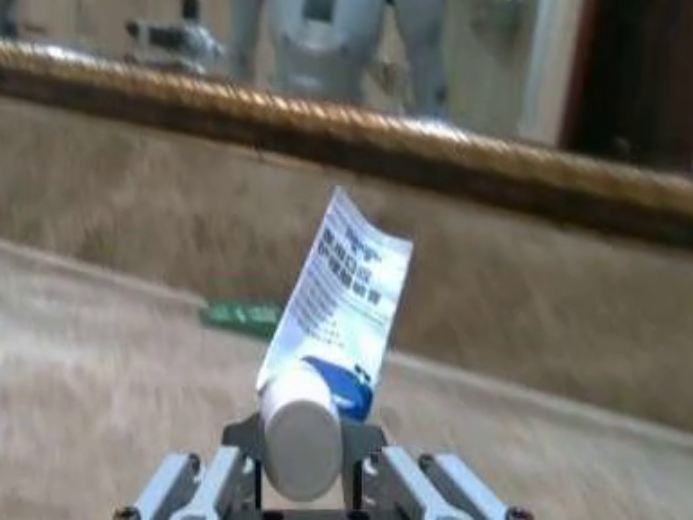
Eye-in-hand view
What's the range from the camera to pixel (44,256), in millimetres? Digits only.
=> 644
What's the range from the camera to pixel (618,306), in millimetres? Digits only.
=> 573
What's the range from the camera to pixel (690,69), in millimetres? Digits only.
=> 1179
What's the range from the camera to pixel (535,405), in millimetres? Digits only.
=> 579
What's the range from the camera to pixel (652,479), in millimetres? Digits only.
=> 496
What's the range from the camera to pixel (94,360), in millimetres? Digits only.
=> 478
